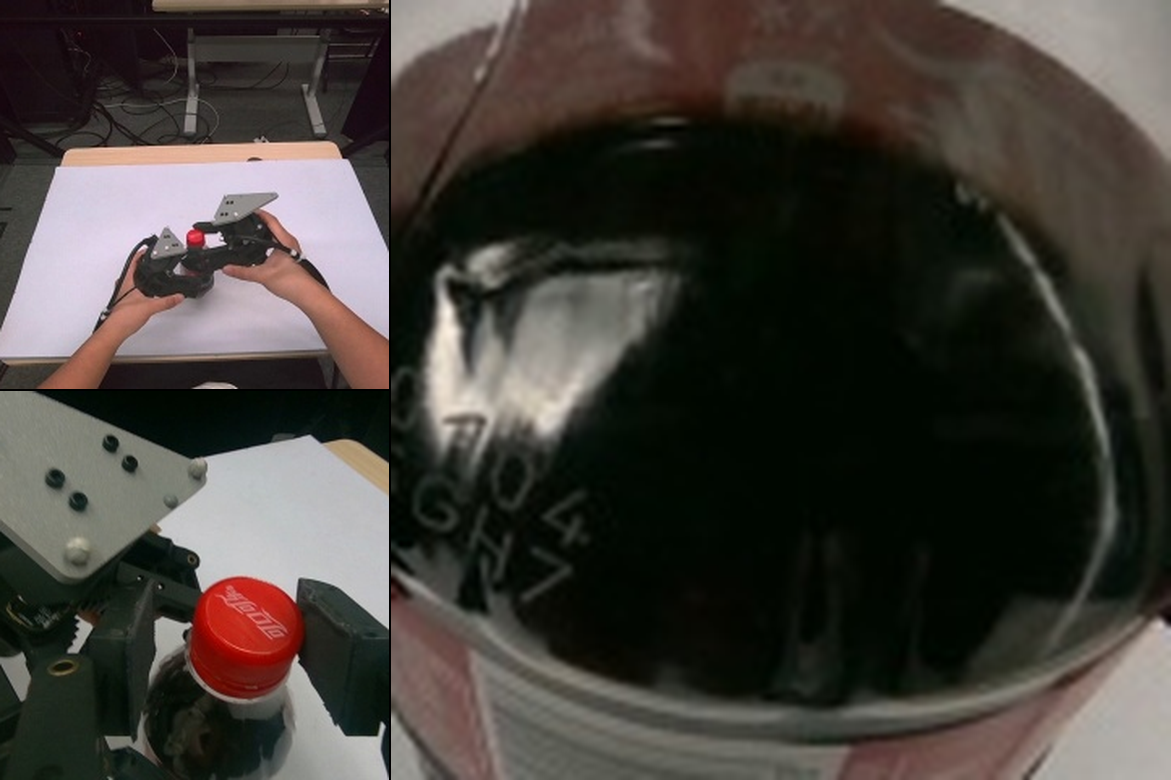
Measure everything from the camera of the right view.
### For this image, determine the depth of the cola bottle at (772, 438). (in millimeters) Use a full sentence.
Looking through the camera, the cola bottle at (772, 438) is about 67 mm away.

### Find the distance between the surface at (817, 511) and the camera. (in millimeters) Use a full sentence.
Looking through the camera, the surface at (817, 511) is about 68 mm away.

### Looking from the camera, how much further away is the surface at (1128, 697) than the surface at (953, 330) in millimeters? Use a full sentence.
The depth of the surface at (1128, 697) exceeds that of the surface at (953, 330) by 139 mm.

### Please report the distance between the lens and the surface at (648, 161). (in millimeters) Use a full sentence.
Along the camera's viewing axis, the surface at (648, 161) is 67 mm out.

